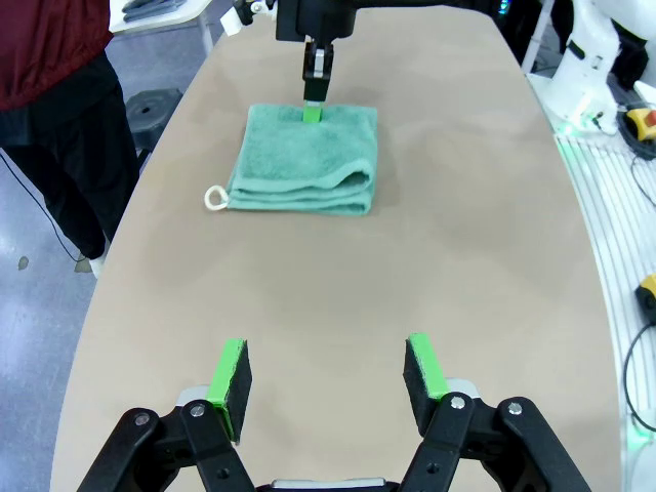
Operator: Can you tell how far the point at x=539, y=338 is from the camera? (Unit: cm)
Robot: Estimated at 33.5 cm.
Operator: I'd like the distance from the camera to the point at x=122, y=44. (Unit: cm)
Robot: 245.5 cm, roughly.
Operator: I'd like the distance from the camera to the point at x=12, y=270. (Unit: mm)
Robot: I'd say 1394 mm.
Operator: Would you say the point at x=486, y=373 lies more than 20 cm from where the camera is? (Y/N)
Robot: Y
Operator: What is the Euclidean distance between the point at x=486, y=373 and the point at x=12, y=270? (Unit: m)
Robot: It comes to 2.037 m.
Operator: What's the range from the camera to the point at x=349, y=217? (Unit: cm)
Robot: The camera is 41.3 cm from the point at x=349, y=217.
